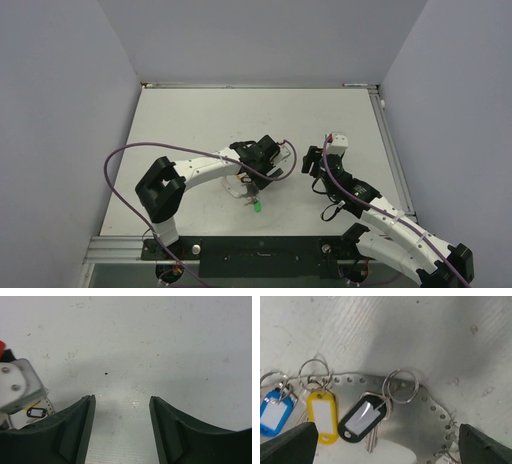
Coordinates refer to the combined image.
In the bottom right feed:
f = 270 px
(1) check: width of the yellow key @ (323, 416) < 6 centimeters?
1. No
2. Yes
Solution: 2.
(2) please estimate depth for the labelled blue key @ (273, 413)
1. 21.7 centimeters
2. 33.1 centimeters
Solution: 1.
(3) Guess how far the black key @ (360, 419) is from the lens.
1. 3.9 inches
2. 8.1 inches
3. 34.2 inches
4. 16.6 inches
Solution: 2.
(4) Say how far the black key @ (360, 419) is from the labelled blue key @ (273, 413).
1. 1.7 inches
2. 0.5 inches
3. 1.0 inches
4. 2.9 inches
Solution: 4.
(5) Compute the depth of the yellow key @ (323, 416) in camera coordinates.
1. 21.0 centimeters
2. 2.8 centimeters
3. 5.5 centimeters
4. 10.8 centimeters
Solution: 1.
